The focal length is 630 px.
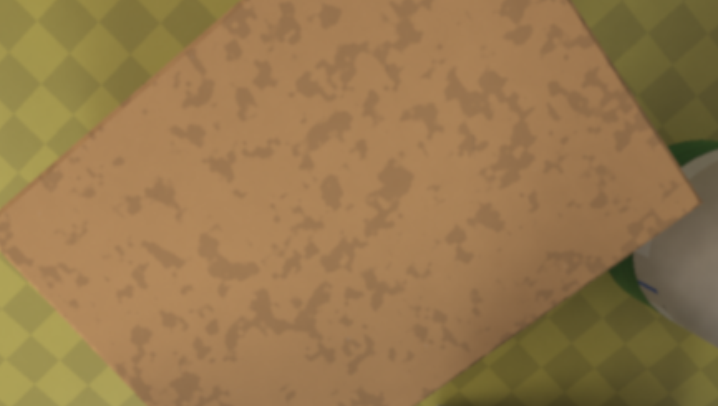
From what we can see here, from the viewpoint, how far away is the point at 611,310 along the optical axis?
176mm

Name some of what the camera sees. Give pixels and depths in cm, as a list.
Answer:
- box (349, 184): 9.3 cm

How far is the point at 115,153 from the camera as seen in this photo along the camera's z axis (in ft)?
0.284

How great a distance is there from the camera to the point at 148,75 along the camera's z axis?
0.479 ft

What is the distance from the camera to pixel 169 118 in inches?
3.42

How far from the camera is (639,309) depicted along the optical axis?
0.581ft

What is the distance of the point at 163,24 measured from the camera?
145 millimetres
